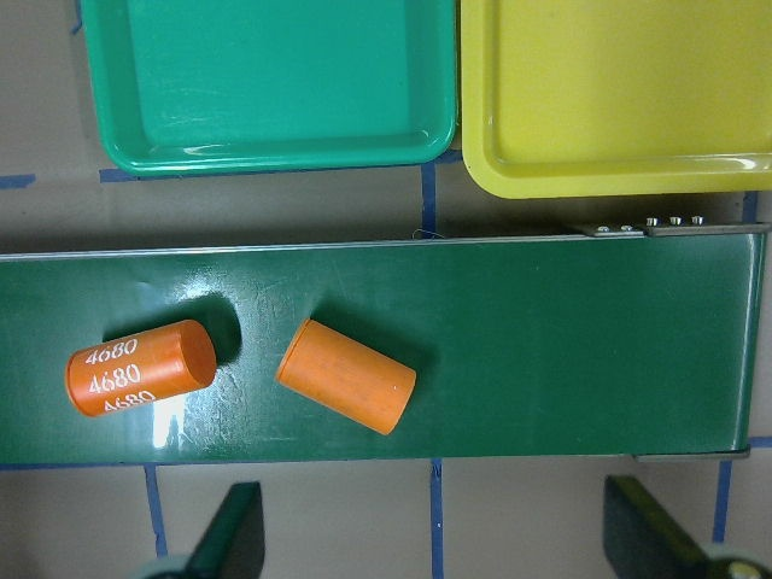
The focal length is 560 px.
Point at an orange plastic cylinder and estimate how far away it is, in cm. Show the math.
Pixel: (162, 362)
Opposite edges: (66, 389), (212, 348)
Size in pixels = √((212 − 66)² + (389 − 348)²) = 152 px
Actual size ≈ 9.5 cm
Distance from the camera = focal length × actual size ÷ size in pixels = 560 × 9.5 ÷ 152 = 35.0 cm
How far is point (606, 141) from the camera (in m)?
0.406
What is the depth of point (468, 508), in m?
0.477
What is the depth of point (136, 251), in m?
0.371
